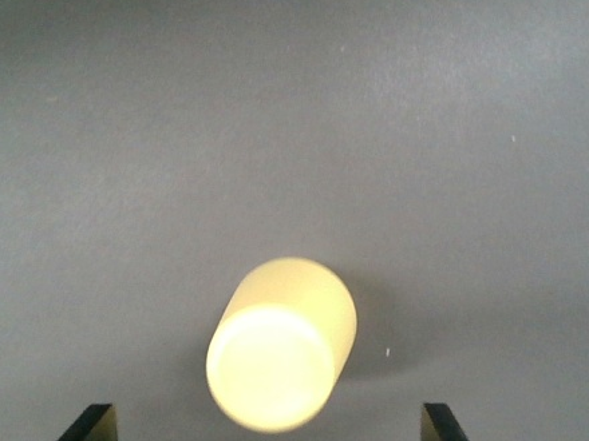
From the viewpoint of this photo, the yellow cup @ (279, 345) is 22.2 cm away.
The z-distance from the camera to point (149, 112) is 30.6 cm.
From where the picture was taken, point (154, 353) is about 31.4 cm away.
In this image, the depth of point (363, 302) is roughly 30.3 cm.
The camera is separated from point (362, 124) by 29.7 cm.
